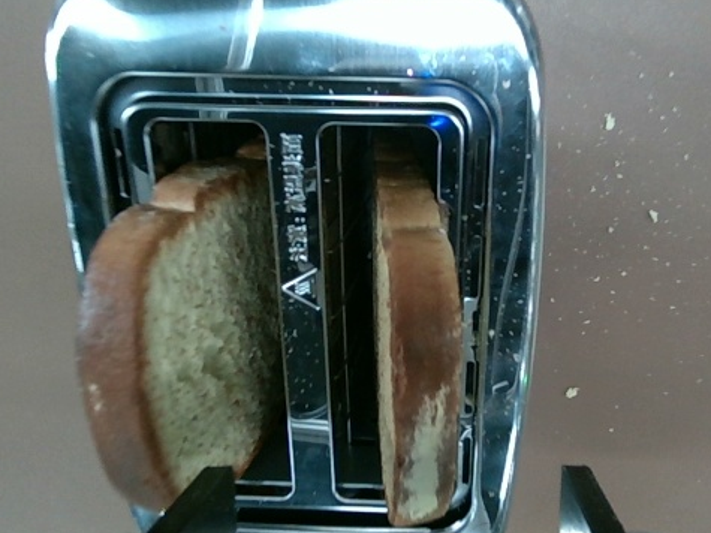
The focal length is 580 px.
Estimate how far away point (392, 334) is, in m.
0.147
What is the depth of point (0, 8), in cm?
32.9
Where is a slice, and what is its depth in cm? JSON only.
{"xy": [416, 276], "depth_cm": 14.9}
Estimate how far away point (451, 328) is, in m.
0.148
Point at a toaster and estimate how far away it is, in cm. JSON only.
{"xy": [207, 36], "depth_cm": 16.1}
